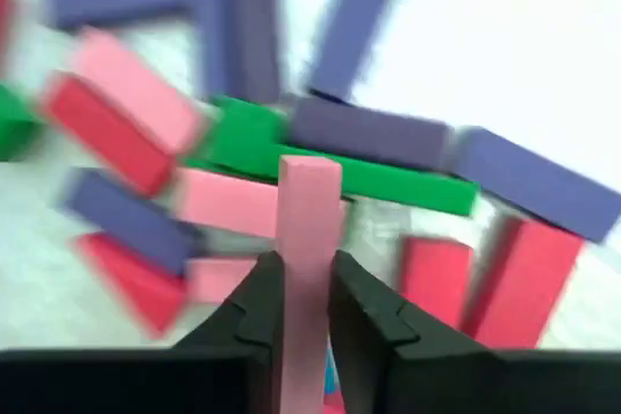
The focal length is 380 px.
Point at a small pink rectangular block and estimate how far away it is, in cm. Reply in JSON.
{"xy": [226, 202], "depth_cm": 17.3}
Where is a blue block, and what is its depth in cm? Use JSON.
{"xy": [526, 179], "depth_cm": 17.4}
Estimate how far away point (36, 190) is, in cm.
21.7
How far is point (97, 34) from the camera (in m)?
0.188
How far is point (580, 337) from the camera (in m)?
0.192
